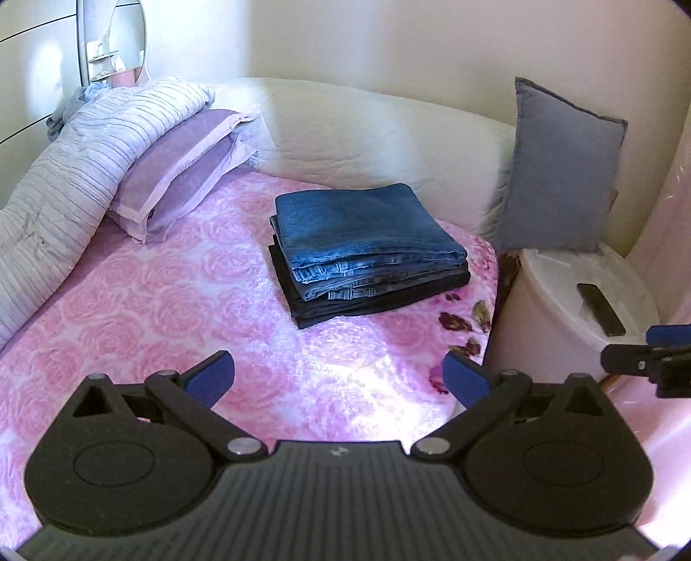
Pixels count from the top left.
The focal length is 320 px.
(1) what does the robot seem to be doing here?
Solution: it seems to be folding or stacking clothes on a bed.
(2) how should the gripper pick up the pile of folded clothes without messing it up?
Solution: support it from underneath on both sides and keep it level so the layers don't slide or unfold.
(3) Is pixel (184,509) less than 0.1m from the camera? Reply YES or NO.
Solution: YES.
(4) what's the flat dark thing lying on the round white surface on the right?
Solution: it looks like a smartphone.
